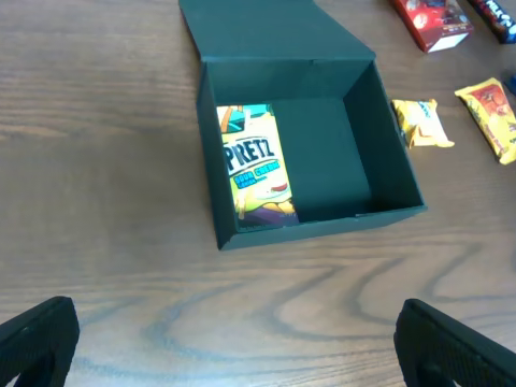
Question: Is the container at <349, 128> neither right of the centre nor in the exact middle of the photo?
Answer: No.

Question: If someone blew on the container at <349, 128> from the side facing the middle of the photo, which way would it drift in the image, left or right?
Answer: Right.

